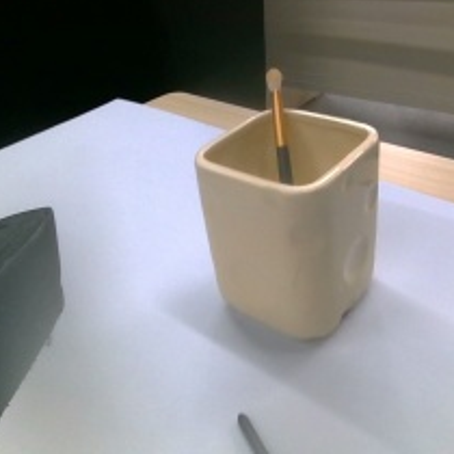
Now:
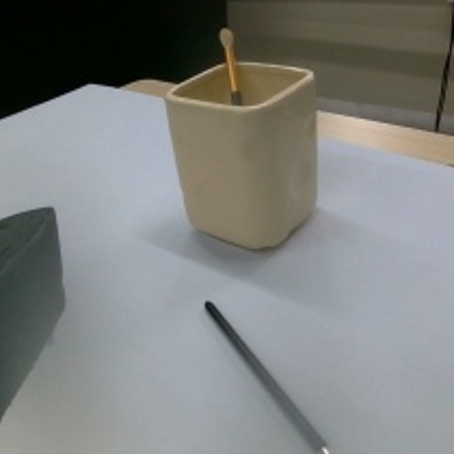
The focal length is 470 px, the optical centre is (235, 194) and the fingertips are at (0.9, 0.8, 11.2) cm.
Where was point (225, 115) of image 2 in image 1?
[270, 194]
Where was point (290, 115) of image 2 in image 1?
[349, 187]
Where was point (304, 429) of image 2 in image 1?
out of view
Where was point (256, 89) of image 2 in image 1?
[307, 149]
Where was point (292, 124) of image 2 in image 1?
[351, 196]
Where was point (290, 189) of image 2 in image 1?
[345, 274]
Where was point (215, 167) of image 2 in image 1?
[254, 248]
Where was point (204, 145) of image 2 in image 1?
[242, 223]
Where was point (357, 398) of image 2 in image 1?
out of view
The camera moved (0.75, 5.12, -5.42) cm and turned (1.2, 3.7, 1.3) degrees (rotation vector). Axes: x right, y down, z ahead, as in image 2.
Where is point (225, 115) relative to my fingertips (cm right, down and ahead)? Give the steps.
In image 1: (270, 194)
Lens distortion: small
With the camera's turn undone = (270, 194) rotated by (-1.2, -3.7, -1.3) degrees = (240, 203)
Parallax in y = 203 - 115 = 88 px
Pixels from centre = 203 - 194 = 9 px
Depth = (focal length * move down - pixels from centre * move ahead) / parallax = (470 * 5.12 - 9 * (-5.42)) / 88 = (2406.4 - (-48.78)) / 88 = 2455.18 / 88 = 27.9 cm
Right of the camera = (x - centre x) * depth / focal length = (225 - 235) * 27.9 / 470 = -0.6 cm
Down from the camera = (y - centre y) * depth / focal length = (115 - 194) * 27.9 / 470 = -4.7 cm
Offset = (right, down, depth) - fingertips = (-0.6, -4.7, 27.9) - (0.9, 0.8, 11.2) = (-1.5, -5.5, 16.7) cm
Between the fingers? no
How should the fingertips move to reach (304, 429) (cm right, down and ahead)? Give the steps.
In image 1: out of view, so can't triangulate
Estimated depth: about 21.6 cm
Right of the camera = (x - centre x) * depth / focal length = (304 - 235) * 21.6 / 470 = 3.2 cm
Down from the camera = (y - centre y) * depth / focal length = (429 - 194) * 21.6 / 470 = 10.8 cm
Offset = (right, down, depth) - fingertips = (3.2, 10.8, 21.6) - (0.9, 0.8, 11.2) = (2.3, 10.0, 10.4) cm
Between the fingers? no
